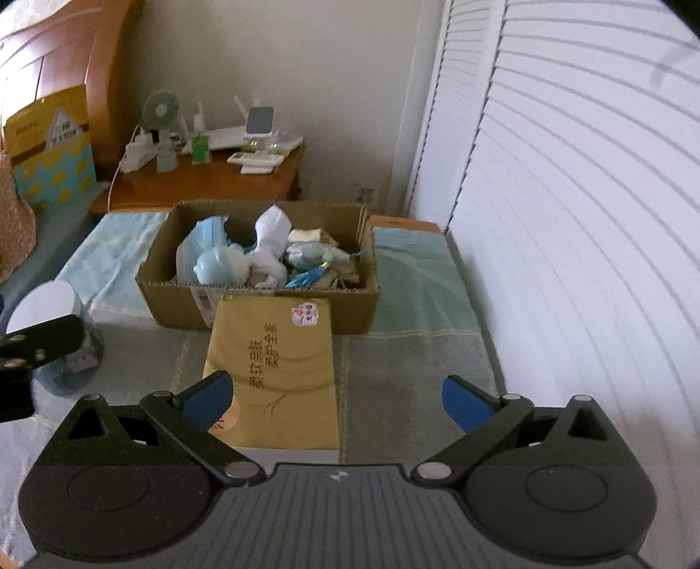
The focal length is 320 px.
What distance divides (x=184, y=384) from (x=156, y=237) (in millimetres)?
150

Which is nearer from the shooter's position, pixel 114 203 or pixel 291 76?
pixel 114 203

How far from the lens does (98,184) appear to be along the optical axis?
0.69m

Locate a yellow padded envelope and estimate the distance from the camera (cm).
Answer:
(280, 363), 22.3 cm

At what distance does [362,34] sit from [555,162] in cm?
74.2

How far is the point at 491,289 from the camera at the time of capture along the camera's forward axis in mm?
358

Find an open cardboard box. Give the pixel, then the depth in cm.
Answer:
[352, 312], 29.4 cm

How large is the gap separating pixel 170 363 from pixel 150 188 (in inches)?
21.67

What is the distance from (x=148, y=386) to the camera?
25.9 cm

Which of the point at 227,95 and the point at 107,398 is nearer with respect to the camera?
the point at 107,398

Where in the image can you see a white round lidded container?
(48, 311)

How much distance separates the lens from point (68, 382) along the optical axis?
24.2 centimetres

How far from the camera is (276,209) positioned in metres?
0.31

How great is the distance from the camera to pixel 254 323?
0.810ft

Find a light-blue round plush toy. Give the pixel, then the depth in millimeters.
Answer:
[221, 268], 269 millimeters

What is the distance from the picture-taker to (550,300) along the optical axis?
244mm

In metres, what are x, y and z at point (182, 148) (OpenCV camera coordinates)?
(-0.446, -0.435, 0.786)

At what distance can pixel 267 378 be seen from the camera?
0.703 ft

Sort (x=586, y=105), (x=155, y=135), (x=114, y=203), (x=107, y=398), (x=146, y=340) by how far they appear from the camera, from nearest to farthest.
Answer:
(x=586, y=105), (x=107, y=398), (x=146, y=340), (x=114, y=203), (x=155, y=135)

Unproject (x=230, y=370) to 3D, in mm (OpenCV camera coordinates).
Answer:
(-75, 49, 215)

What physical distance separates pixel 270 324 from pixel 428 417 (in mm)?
153
